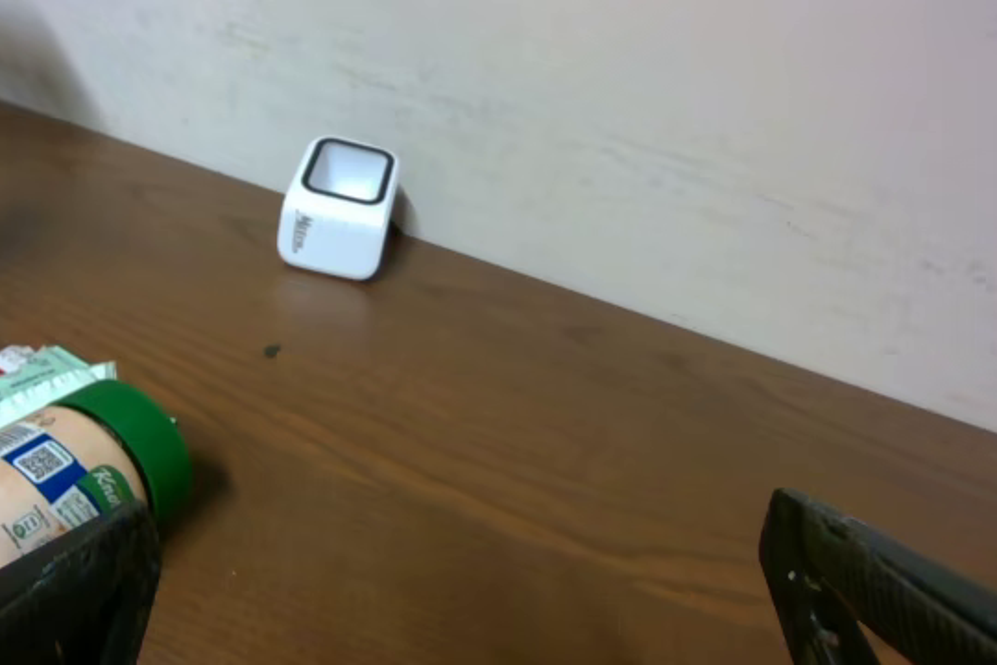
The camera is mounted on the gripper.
Suppose another picture is butted against this photo's left edge. Is the jar nearer that shared border than the opposite edge? Yes.
Of the two upright gridlines in a rule-of-thirds overlay, which one, left or right, is more distant from the jar? Right.
